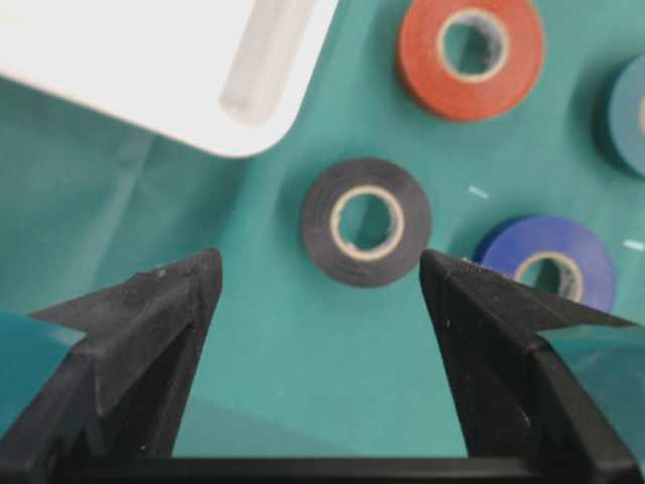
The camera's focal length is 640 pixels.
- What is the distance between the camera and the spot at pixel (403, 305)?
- 34.9 centimeters
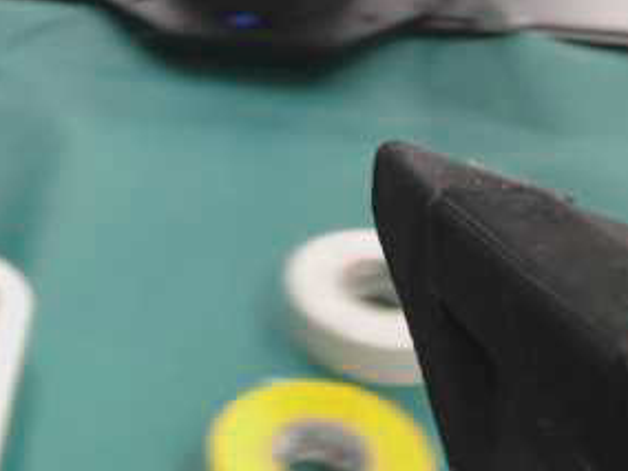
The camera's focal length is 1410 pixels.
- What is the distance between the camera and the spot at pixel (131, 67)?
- 70.8 centimeters
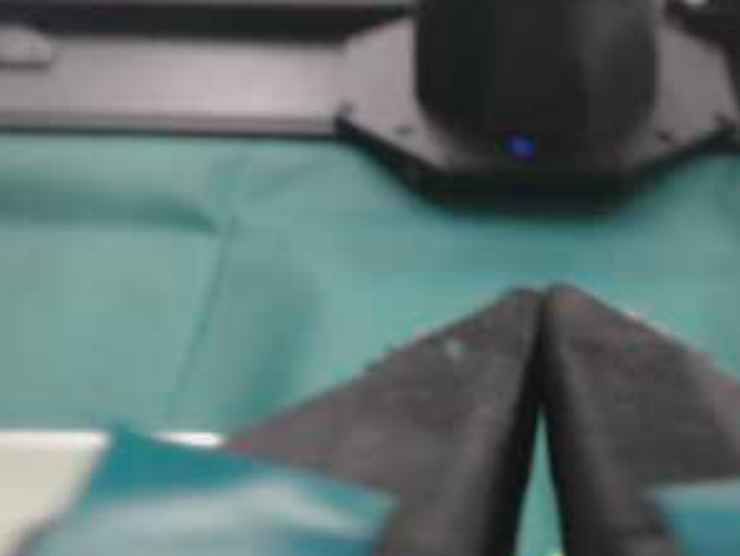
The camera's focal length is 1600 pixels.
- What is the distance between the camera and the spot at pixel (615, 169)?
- 72.1 centimeters
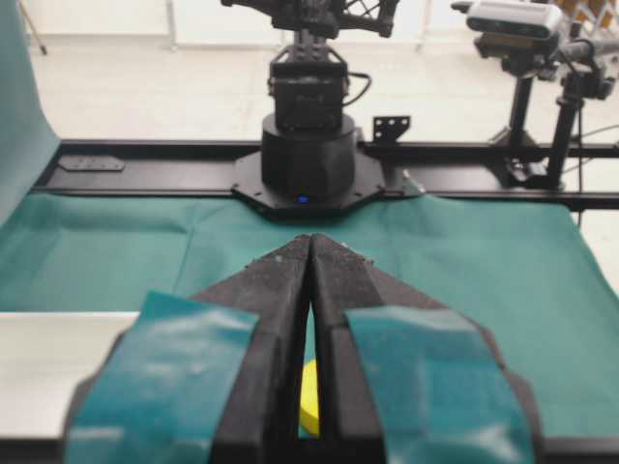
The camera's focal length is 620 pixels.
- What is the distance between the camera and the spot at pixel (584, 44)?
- 72.0 centimeters
